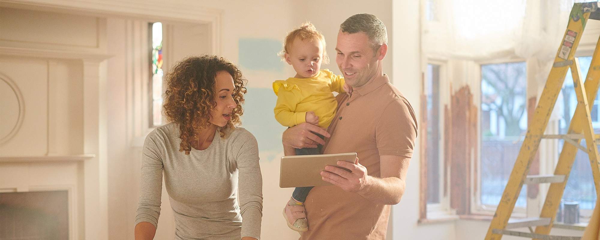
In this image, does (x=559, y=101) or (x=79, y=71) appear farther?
(x=79, y=71)

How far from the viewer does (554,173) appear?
283 cm

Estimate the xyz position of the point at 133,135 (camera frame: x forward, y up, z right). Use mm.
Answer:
(5402, -162, -1749)

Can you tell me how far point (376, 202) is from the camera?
1795 mm

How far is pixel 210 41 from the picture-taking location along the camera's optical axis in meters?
4.04

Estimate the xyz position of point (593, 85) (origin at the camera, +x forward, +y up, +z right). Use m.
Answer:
(2.59, 0.18, 1.48)

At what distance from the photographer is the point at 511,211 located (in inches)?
106

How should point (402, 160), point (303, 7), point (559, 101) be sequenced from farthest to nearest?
point (303, 7)
point (559, 101)
point (402, 160)

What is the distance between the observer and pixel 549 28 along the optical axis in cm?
365

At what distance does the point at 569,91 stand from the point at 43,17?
4493 millimetres

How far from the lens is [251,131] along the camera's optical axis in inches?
164

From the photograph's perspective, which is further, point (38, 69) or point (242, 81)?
point (38, 69)

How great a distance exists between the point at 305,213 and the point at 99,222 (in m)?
3.48

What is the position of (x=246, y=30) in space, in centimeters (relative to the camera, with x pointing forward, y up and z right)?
(415, 72, -44)

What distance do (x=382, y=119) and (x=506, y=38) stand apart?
2582 millimetres

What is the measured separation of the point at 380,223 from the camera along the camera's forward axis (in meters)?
1.99

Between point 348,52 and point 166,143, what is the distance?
2.49 ft

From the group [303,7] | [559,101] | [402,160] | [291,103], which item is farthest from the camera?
[303,7]

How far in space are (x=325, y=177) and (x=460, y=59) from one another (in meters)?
2.97

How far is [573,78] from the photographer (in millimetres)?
2514

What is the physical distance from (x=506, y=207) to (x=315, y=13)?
7.88 feet

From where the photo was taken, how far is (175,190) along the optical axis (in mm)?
1918

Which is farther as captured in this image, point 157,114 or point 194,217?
point 157,114
